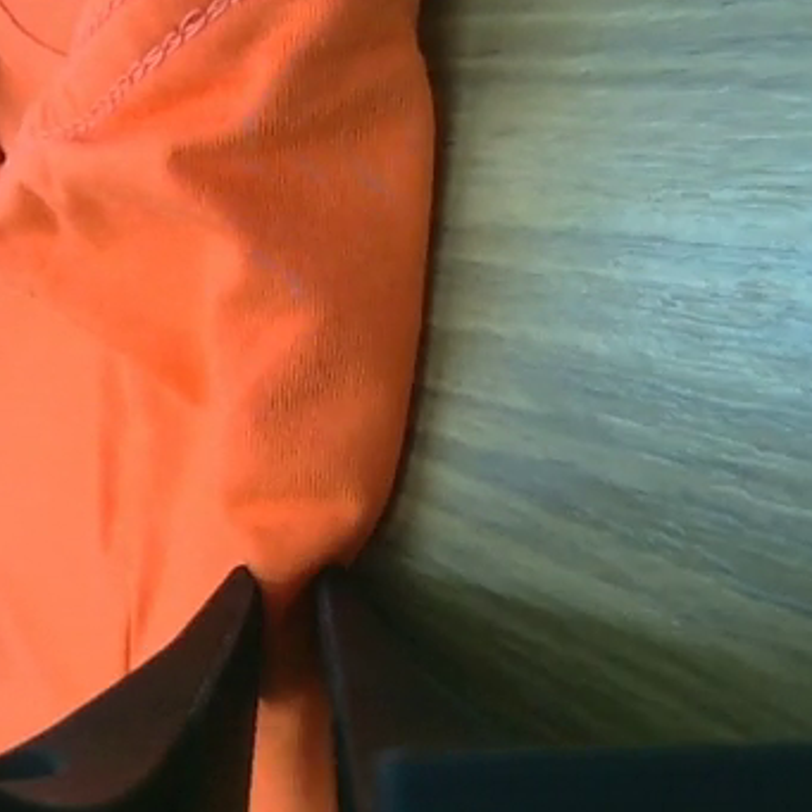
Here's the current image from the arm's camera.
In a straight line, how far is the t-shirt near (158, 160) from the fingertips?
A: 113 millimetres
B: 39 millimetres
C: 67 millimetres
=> C
